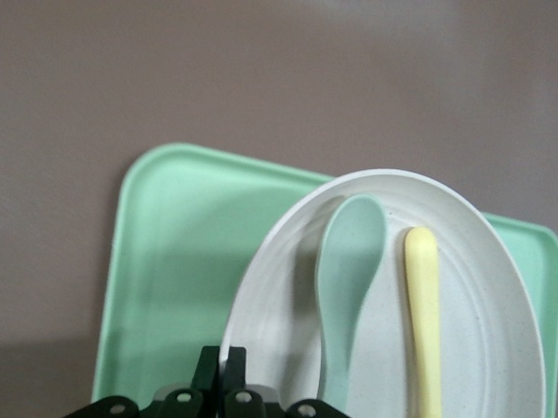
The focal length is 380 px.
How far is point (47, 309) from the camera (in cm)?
19.7
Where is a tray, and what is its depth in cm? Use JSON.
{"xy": [199, 207], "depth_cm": 22.4}
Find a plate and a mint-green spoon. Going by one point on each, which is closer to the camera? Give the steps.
Plate: at (492, 361), depth ≈ 22.6 cm
Mint-green spoon: at (354, 236), depth ≈ 19.3 cm
Depths: 19.3 < 22.6
Closer to the camera: mint-green spoon
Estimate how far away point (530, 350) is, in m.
0.221
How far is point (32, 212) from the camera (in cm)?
19.5
